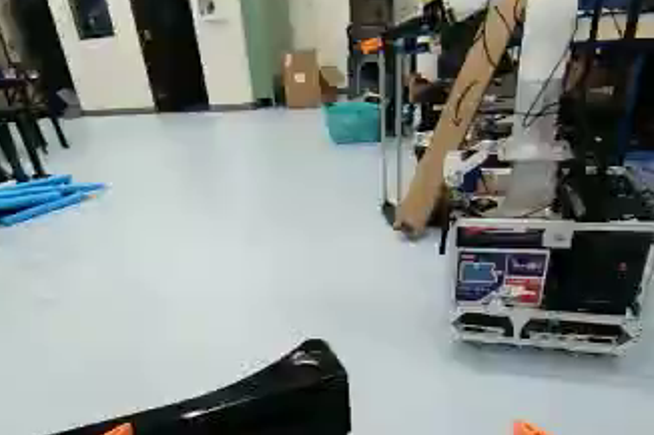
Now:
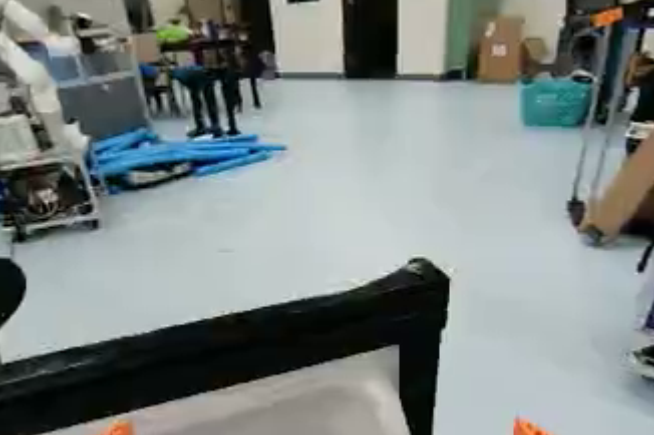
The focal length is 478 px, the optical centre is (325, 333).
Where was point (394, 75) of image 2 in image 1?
[206, 106]
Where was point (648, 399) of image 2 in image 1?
[472, 359]
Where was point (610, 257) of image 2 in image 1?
[420, 247]
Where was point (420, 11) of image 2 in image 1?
[219, 44]
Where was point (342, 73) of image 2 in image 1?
[152, 107]
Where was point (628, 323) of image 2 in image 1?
[442, 299]
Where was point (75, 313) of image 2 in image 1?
out of view
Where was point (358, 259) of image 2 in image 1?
[199, 286]
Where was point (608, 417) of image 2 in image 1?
[443, 382]
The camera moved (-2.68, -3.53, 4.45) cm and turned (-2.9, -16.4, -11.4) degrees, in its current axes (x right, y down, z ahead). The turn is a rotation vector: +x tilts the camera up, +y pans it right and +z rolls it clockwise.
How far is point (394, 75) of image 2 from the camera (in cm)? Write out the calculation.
Match in image 1: (206, 106)
Lens distortion: small
Without the rotation = (206, 106) rotated by (2.9, 16.4, 11.4) degrees = (393, 74)
Disparity in x = 393 - 394 = -1 px, too small to triangulate
Estimated depth ≈ 683.6 cm
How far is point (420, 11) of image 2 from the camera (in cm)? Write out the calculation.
Match in image 1: (219, 44)
Lens distortion: small
Without the rotation = (219, 44) rotated by (2.9, 16.4, 11.4) degrees = (419, 9)
Disparity in y = 9 - 11 = -2 px, too small to triangulate
Estimated depth ≈ 620.2 cm
